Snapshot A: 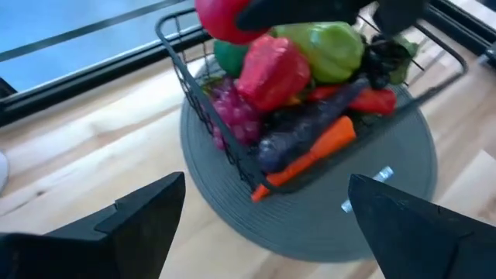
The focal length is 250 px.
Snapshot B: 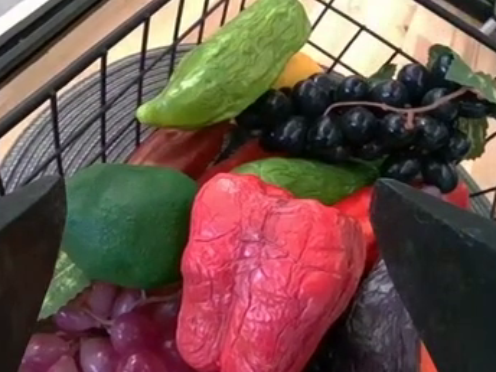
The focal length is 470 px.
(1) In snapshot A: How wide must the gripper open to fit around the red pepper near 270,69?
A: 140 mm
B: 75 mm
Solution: B: 75 mm
